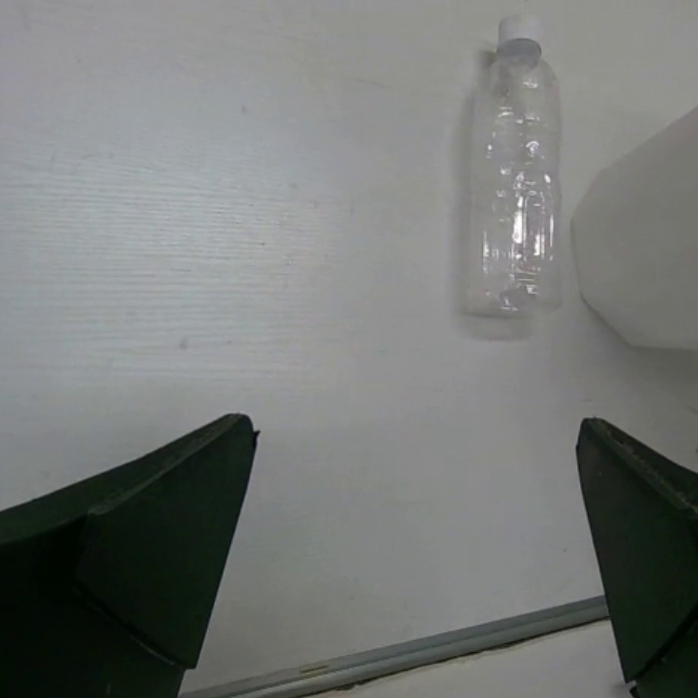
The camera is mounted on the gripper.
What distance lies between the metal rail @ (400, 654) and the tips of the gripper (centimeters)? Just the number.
30.0
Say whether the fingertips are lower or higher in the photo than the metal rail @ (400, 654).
higher
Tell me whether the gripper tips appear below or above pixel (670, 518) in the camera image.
above
